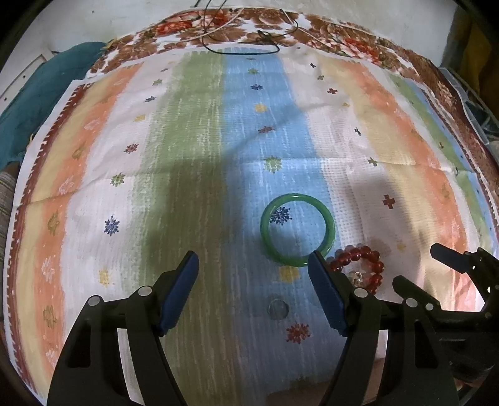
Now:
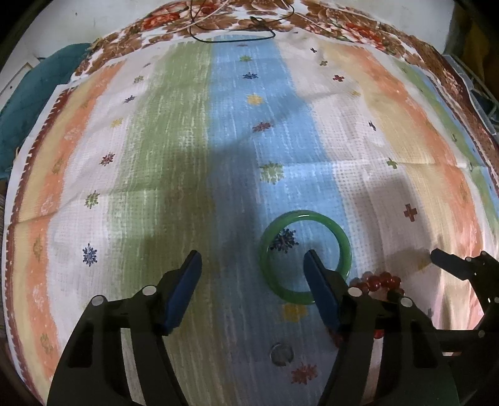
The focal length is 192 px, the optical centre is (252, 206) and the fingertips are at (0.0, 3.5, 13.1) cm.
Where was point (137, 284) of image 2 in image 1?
[157, 248]
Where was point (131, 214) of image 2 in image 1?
[155, 192]
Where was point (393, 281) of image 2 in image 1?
[372, 254]
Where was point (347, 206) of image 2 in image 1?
[331, 192]
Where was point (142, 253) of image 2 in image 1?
[163, 223]
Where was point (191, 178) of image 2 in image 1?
[207, 166]
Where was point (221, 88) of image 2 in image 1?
[232, 96]
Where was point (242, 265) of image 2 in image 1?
[247, 234]
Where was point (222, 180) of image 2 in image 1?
[234, 167]
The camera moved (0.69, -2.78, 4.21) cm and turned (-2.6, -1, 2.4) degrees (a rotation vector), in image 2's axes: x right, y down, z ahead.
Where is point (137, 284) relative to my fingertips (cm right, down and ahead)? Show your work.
In image 1: (157, 248)
Lens distortion: too large to triangulate
Depth: about 12.8 cm
Right of the camera: about -9.5 cm
Down from the camera: about 6.5 cm
Offset = (right, down, depth) - fingertips = (-9.5, 6.5, 12.8) - (0.0, 3.5, 13.1) = (-9.5, 3.0, -0.3) cm
Would closing now pinch that exact spot? no
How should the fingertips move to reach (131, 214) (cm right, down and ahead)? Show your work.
In image 1: (155, 192)
Lens distortion: too large to triangulate
Depth: about 15.2 cm
Right of the camera: about -11.2 cm
Down from the camera: about 0.8 cm
Offset = (right, down, depth) - fingertips = (-11.2, 0.8, 15.2) - (0.0, 3.5, 13.1) = (-11.2, -2.7, 2.1) cm
Would closing now pinch that exact spot? no
